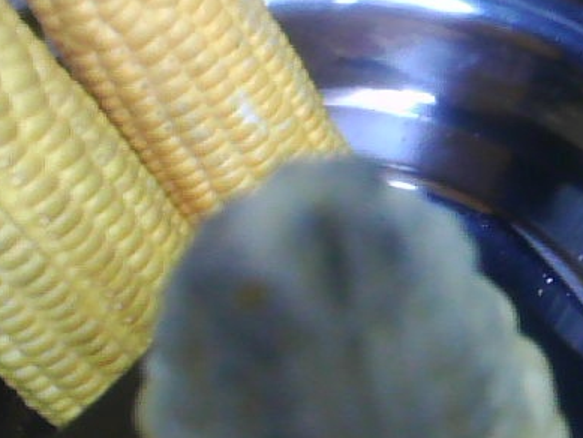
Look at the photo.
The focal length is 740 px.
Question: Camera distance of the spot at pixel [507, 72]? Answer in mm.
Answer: approx. 224mm

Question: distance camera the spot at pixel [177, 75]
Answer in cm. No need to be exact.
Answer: approx. 17cm

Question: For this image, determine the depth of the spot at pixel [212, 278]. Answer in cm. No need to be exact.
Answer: approx. 7cm

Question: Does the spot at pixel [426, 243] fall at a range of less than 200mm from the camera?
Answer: yep

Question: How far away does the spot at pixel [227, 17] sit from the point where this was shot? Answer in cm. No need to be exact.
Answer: approx. 17cm

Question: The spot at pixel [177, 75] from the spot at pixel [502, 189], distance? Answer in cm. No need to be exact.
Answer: approx. 13cm

